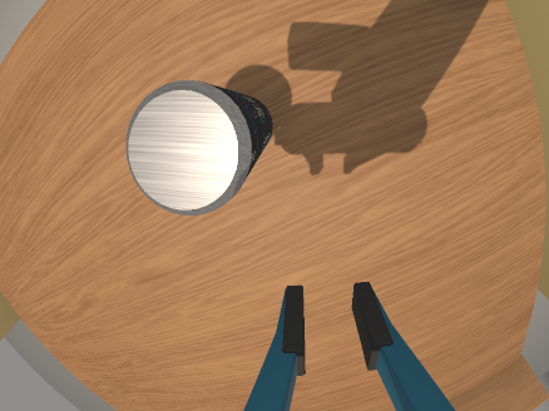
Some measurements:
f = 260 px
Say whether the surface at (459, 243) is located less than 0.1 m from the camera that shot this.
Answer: No.
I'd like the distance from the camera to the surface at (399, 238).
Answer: 0.246 m.
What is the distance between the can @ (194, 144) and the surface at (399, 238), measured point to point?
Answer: 0.226 m.
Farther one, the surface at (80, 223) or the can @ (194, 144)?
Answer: The surface at (80, 223).
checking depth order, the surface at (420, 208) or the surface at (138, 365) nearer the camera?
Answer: The surface at (420, 208).
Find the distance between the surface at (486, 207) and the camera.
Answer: 0.228 m.
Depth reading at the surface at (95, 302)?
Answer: 0.307 m.
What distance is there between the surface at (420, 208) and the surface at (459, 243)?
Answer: 0.076 m.
